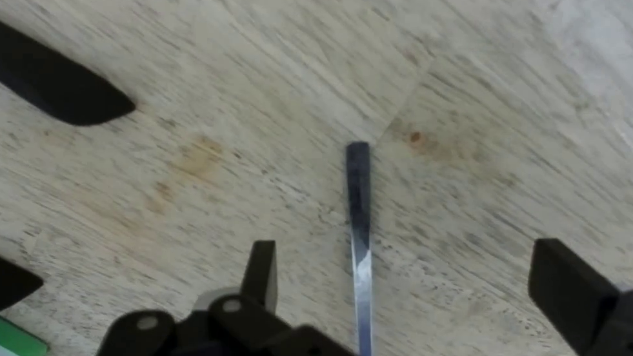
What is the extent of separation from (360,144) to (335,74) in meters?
0.02

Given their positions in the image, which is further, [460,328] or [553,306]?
[460,328]

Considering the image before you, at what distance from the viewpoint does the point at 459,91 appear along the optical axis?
0.15 meters

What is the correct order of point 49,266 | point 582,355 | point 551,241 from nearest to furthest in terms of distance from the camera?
1. point 582,355
2. point 551,241
3. point 49,266

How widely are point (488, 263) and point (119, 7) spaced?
153mm

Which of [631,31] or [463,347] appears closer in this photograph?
[631,31]

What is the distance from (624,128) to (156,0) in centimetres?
15.3

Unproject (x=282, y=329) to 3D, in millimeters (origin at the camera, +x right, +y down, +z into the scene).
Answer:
(-7, 33, 101)

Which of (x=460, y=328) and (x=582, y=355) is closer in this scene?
(x=582, y=355)

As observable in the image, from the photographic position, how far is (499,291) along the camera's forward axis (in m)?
0.18

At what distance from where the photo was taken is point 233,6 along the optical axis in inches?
5.71

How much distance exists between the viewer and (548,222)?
0.556 feet

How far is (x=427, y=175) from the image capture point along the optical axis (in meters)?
0.16

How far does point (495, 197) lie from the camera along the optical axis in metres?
0.17

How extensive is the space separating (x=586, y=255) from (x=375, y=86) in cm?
10.2

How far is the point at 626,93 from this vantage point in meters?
0.15

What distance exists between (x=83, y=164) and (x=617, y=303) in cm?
16.7

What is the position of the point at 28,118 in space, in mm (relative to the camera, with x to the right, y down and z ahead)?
(-97, -20, 160)

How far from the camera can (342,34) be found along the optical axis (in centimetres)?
14.7

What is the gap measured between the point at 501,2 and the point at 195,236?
0.13 meters

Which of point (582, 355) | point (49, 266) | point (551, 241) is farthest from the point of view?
point (49, 266)

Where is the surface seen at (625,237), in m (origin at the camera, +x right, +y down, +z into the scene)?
(0.112, 0.021, 0.171)

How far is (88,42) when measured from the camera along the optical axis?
0.493ft
